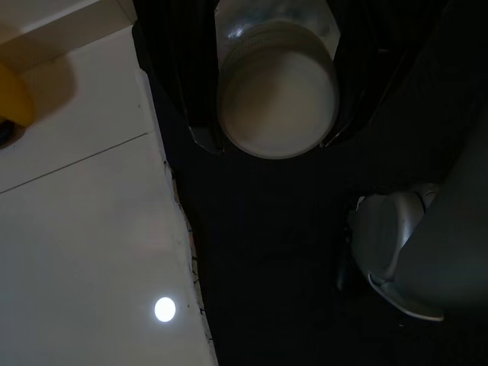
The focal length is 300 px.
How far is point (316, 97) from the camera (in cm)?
8.4
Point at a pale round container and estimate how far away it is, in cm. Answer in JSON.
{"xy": [276, 100], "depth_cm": 8.5}
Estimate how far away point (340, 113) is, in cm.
8.8
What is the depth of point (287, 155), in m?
0.096
